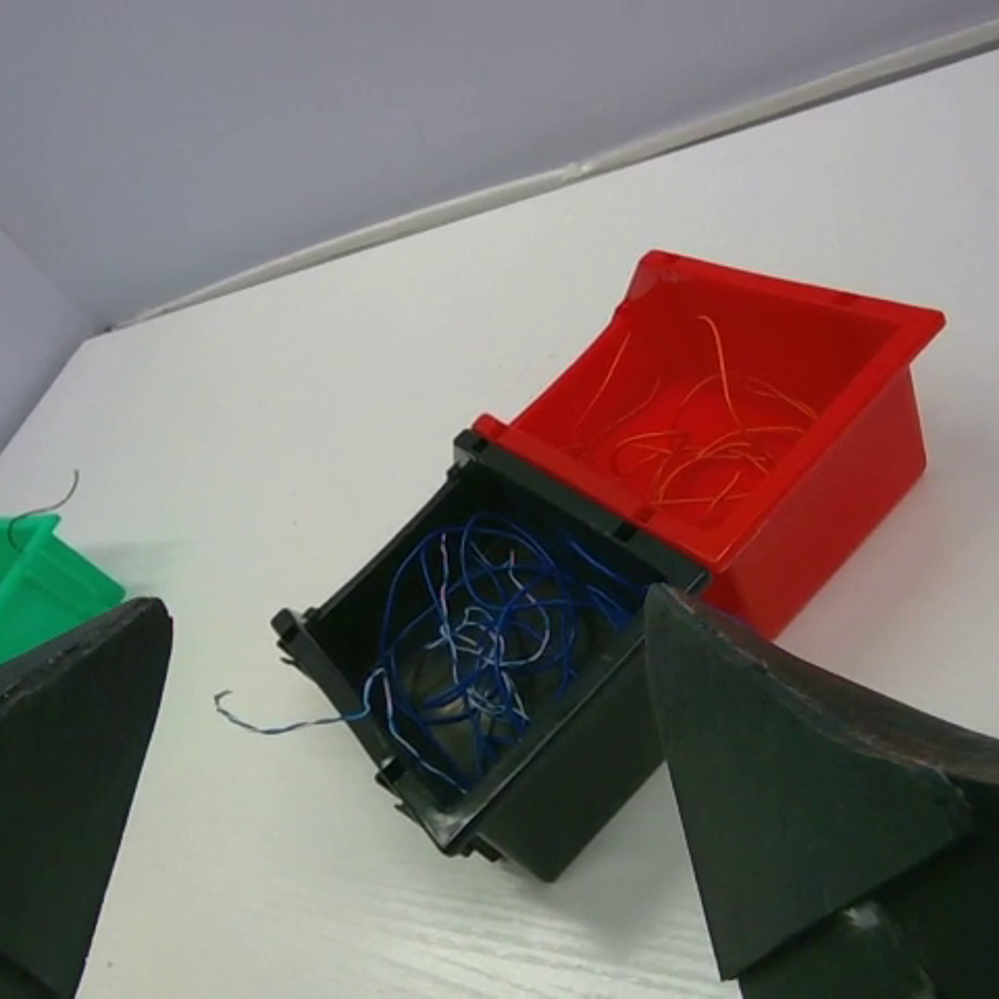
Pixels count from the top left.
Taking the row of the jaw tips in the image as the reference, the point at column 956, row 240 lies above it.
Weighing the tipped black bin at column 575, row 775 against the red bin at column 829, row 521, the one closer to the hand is the tipped black bin.
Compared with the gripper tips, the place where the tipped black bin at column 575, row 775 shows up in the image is lower.
